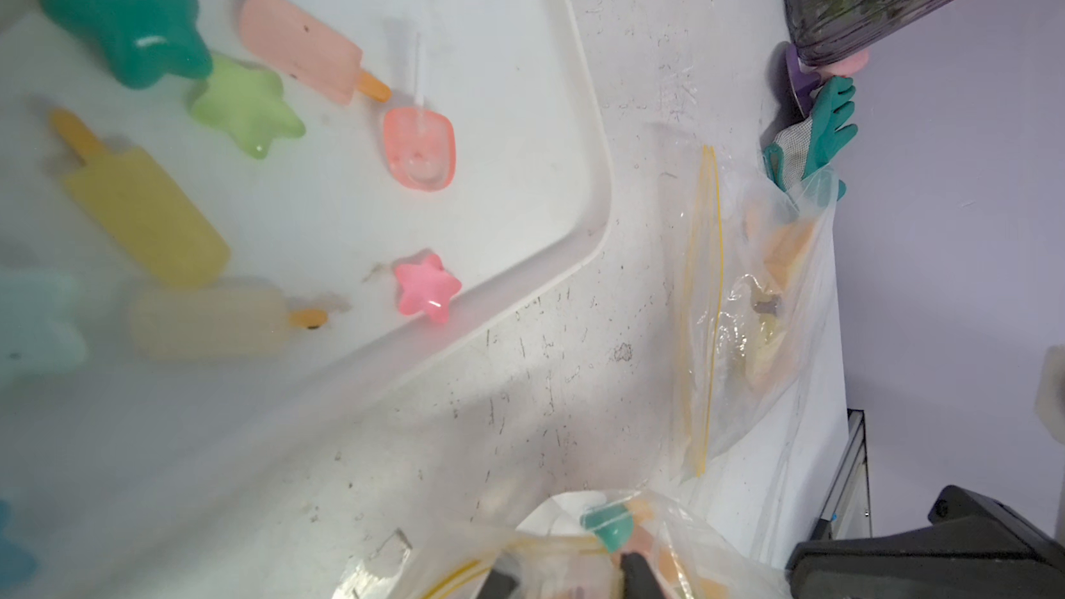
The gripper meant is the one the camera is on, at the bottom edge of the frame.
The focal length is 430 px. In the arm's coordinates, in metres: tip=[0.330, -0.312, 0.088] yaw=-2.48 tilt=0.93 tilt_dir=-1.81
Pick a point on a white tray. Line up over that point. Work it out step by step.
White tray: at (111, 446)
Where the gripper would land: (427, 504)
Error right in the image ≈ -0.073 m
Error up in the image ≈ 0.029 m
Image right, in the arm's axes = (cos(yaw), sin(yaw)) = (cos(-2.48), sin(-2.48)) = (-0.789, -0.614)
Image up, in the arm's axes = (-sin(yaw), cos(yaw)) = (0.614, -0.789)
Move = error right * image right + error up * image up = -0.073 * (-0.789, -0.614) + 0.029 * (0.614, -0.789) = (0.075, 0.022) m
New position = tip + move = (0.330, -0.312) + (0.075, 0.022) = (0.405, -0.290) m
Length of the move = sqrt(0.075^2 + 0.022^2) = 0.078 m
Lined up to begin with (within 0.02 m)? 0.078 >= 0.02, so no
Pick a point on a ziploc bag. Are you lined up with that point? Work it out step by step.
Ziploc bag: at (777, 221)
Where the gripper would land: (427, 504)
Error right in the image ≈ 0.306 m
Error up in the image ≈ 0.152 m
Image right, in the arm's axes = (cos(yaw), sin(yaw)) = (cos(-2.48), sin(-2.48)) = (-0.789, -0.614)
Image up, in the arm's axes = (-sin(yaw), cos(yaw)) = (0.614, -0.789)
Move = error right * image right + error up * image up = 0.306 * (-0.789, -0.614) + 0.152 * (0.614, -0.789) = (-0.148, -0.308) m
New position = tip + move = (0.330, -0.312) + (-0.148, -0.308) = (0.182, -0.620) m
Length of the move = sqrt((-0.148)^2 + (-0.308)^2) = 0.342 m
Lined up (within 0.02 m)? 0.342 >= 0.02, so no
